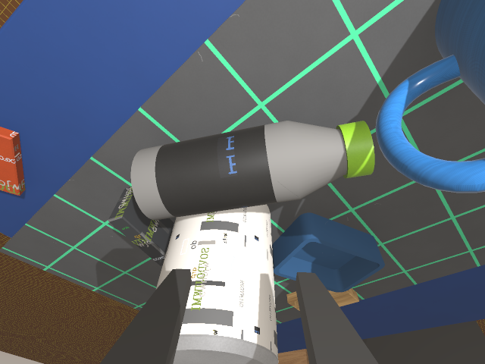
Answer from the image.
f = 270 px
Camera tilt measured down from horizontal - 48°
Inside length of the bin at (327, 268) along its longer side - 7.0 centimetres
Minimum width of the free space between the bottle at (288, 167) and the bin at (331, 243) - 5.1 centimetres
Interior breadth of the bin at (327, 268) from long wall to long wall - 5.1 centimetres
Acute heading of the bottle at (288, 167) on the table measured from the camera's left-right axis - 14°
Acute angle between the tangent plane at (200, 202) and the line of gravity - 89°
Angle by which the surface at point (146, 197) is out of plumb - 70°
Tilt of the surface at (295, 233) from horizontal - 90°
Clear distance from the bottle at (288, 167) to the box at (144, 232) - 2.5 centimetres
